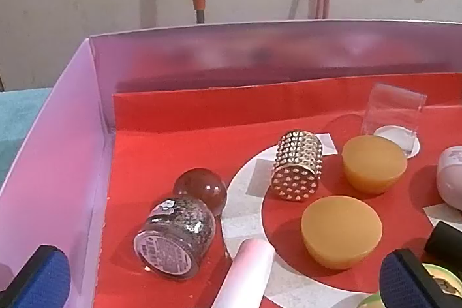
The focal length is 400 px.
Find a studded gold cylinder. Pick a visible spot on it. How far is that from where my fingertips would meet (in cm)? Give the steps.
Where the fingertips would meet: at (221, 244), depth: about 13.1 cm
Studded gold cylinder: at (297, 165), depth: about 19.7 cm
Forward = object depth - fingertip depth = 19.7 - 13.1 = 6.6 cm
Right of the fingertips: about 3.7 cm
Down from the fingertips: about -2.2 cm
Straight-line distance = sqrt(forward^2 + right^2 + down^2) = sqrt(6.6^2 + 3.7^2 + (-2.2)^2) = 7.9 cm
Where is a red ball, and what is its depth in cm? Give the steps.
Pixel: (200, 187)
Edge pixels: (179, 176), (226, 200)
Size in the image = sqrt((226 - 179)^2 + (200 - 176)^2) = 53 px
True size: about 2.6 cm
Depth = focal length * true size / size in the image = 400 * 2.6 / 53 = 19.6 cm
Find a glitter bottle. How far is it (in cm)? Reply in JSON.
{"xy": [173, 235], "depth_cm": 16.0}
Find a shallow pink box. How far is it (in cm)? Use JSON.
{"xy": [30, 192], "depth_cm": 14.0}
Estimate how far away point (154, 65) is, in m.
0.244
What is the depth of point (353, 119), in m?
0.261
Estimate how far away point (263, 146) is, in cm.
24.4
